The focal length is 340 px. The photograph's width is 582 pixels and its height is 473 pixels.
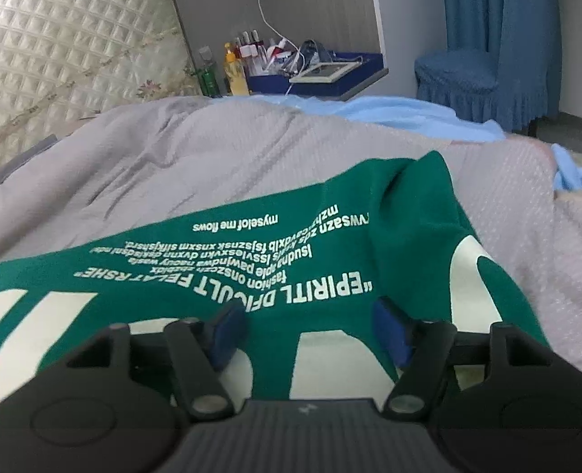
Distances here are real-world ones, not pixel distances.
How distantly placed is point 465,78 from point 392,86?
270mm

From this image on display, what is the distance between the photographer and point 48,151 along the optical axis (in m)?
0.427

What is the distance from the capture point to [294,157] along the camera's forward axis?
1.102 feet

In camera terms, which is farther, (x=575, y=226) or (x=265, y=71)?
(x=265, y=71)

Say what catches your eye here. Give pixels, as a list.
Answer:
- white lettering (258,282)

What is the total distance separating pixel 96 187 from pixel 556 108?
175.6 centimetres

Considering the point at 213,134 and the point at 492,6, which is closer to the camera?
the point at 213,134

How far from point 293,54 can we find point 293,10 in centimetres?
21.9

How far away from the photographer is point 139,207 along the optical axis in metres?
0.345

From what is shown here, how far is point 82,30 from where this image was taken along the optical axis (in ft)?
2.109

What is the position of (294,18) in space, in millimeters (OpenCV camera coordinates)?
(4, -829, 1073)

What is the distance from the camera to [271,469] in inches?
1.67

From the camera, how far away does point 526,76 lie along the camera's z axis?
0.809 m

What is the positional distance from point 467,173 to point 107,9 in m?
0.988

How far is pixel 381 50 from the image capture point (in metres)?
0.978

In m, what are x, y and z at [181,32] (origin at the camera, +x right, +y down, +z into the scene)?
(-0.373, -0.670, 0.906)

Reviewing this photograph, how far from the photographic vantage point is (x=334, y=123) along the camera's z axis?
0.366 metres

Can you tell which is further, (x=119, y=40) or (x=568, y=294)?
(x=119, y=40)
